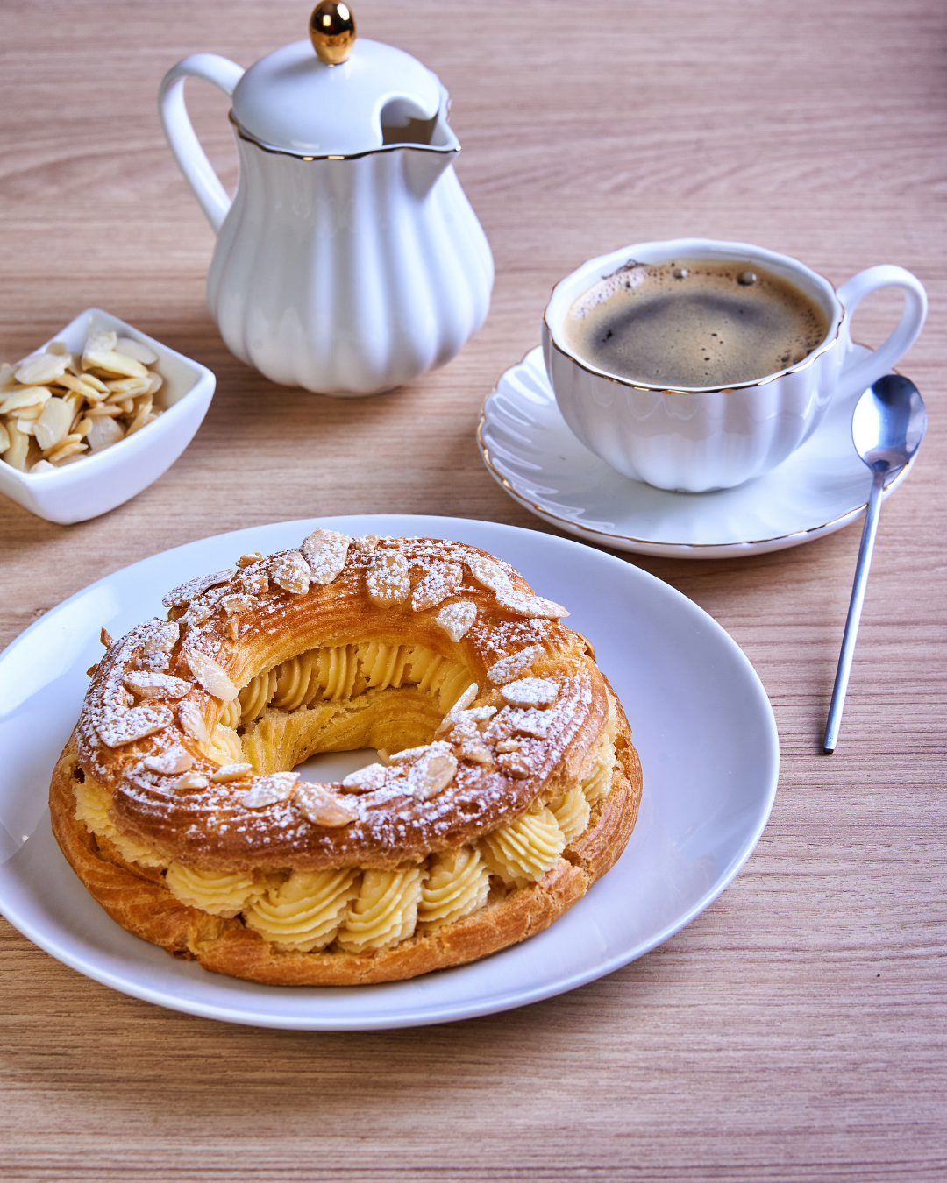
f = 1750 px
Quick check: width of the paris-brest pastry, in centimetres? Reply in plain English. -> For the paris-brest pastry, the width is 15.9 cm.
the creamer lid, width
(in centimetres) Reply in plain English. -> Measured across, the creamer lid comes to 7.1 cm.
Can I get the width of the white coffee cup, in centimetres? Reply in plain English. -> The true width of the white coffee cup is 8.3 cm.
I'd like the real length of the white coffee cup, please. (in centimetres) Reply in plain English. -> In the real world, the longest dimension of the white coffee cup is about 12.0 cm.
